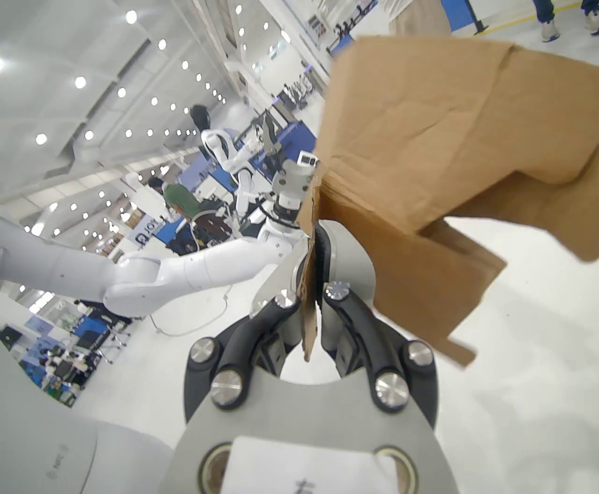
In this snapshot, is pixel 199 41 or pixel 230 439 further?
pixel 199 41

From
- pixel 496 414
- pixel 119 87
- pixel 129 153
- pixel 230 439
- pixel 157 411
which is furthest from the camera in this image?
pixel 129 153

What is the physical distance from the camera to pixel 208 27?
513.6 cm

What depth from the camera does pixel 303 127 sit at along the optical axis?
54.48 inches

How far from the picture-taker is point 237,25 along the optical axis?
535.5 cm

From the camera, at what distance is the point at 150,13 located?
3.99m

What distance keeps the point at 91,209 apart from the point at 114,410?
542.1 cm

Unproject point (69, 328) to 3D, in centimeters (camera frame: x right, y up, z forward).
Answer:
(-449.1, -183.3, 377.0)

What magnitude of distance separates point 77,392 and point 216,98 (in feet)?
26.45

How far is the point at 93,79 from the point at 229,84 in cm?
392.6

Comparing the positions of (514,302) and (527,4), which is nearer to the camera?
(514,302)

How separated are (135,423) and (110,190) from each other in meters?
5.95

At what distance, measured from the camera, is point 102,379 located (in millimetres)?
3342

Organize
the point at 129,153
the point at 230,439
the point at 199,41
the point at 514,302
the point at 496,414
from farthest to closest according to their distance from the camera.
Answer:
1. the point at 129,153
2. the point at 199,41
3. the point at 514,302
4. the point at 496,414
5. the point at 230,439

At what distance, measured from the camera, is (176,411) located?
1826 mm

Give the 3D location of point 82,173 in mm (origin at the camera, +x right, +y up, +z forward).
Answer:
(-5471, 1426, 5030)

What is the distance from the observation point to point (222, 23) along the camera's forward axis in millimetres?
5384

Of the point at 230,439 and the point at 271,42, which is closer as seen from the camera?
the point at 230,439

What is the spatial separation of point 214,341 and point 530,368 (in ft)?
1.01

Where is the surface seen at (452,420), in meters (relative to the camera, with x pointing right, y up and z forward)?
(0.156, -0.202, 0.224)

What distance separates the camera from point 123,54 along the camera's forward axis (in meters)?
4.10

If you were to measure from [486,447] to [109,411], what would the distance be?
411.7 cm

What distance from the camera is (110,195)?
5.81 metres
